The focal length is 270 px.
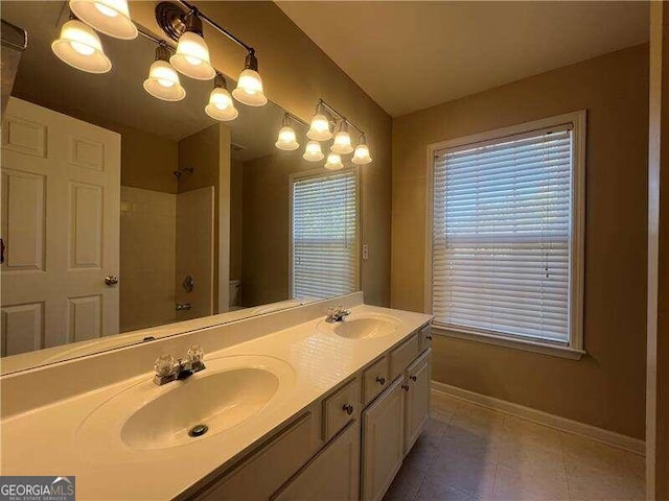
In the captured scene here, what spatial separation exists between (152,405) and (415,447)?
1.56 metres

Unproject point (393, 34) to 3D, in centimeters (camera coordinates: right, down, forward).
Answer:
(34, -124, 153)

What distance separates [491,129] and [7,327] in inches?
102

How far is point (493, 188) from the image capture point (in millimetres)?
1949

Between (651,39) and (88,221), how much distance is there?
1.49 m

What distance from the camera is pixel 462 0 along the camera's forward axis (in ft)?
4.29

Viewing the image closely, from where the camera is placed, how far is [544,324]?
5.89 feet

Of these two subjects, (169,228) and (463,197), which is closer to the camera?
(169,228)

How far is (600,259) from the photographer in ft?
5.36

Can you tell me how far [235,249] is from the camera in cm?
122

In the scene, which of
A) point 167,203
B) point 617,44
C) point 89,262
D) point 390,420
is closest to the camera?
point 89,262

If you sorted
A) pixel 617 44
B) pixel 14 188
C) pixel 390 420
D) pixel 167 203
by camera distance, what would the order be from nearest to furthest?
pixel 14 188 → pixel 167 203 → pixel 390 420 → pixel 617 44

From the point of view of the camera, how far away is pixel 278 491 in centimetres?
64

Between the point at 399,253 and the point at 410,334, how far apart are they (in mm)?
1132

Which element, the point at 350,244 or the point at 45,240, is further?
the point at 350,244

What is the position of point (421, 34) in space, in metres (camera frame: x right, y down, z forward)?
(0.50, -1.23, 1.53)

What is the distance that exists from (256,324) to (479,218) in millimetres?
1743

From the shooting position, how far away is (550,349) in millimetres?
1778

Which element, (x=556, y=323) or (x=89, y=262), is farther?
(x=556, y=323)

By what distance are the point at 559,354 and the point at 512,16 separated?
201cm

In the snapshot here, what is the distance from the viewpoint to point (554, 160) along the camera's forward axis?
175 centimetres

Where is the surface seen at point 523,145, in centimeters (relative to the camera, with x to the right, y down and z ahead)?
(130, -72, 185)

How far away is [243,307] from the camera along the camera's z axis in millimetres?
1218
